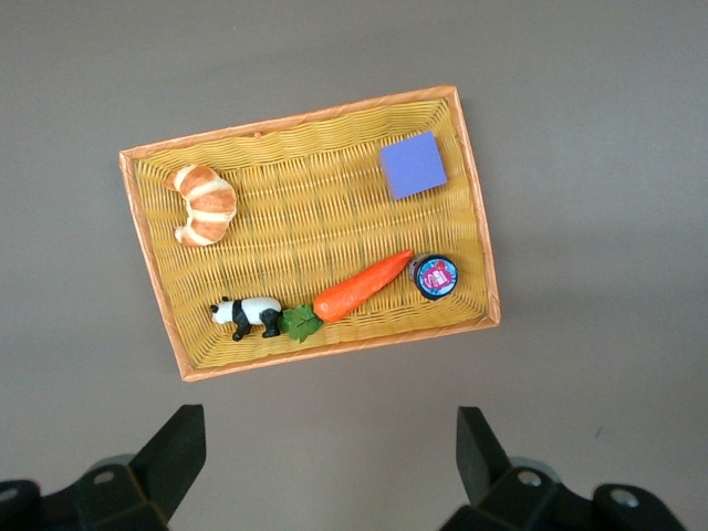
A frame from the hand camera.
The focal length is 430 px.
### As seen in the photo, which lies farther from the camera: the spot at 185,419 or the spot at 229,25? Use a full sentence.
Measured from the camera, the farther of the spot at 185,419 and the spot at 229,25 is the spot at 229,25.

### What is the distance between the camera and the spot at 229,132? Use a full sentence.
In camera coordinates, the spot at 229,132 has a depth of 48.5 centimetres.

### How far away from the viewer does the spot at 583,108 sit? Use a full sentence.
The distance from the camera to the spot at 583,108 comes out to 53.7 centimetres.

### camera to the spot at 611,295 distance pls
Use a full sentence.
Judging by eye, the spot at 611,295 is 56.4 centimetres from the camera.

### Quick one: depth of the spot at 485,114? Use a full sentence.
Along the camera's viewing axis, the spot at 485,114 is 53.9 centimetres out.

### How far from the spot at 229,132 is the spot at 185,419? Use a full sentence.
The distance from the spot at 185,419 to the spot at 229,132 is 41.4 centimetres.

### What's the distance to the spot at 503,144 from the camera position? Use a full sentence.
The camera sees the spot at 503,144 at a depth of 54.3 centimetres.

